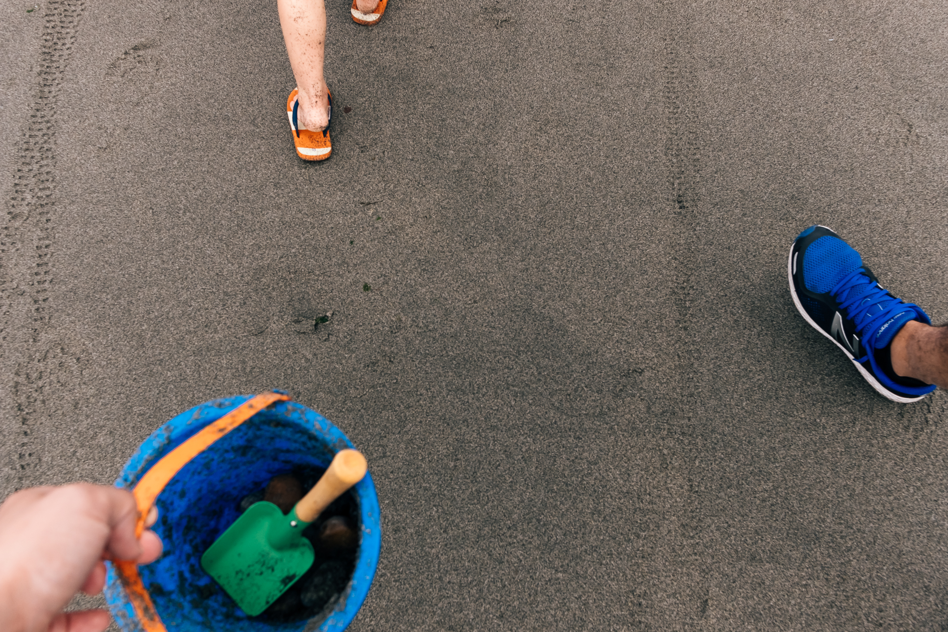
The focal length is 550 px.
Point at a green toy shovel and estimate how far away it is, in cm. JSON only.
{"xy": [275, 539], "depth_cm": 37.0}
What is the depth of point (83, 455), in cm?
48.8
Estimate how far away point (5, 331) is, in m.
0.524
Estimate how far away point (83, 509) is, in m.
0.268
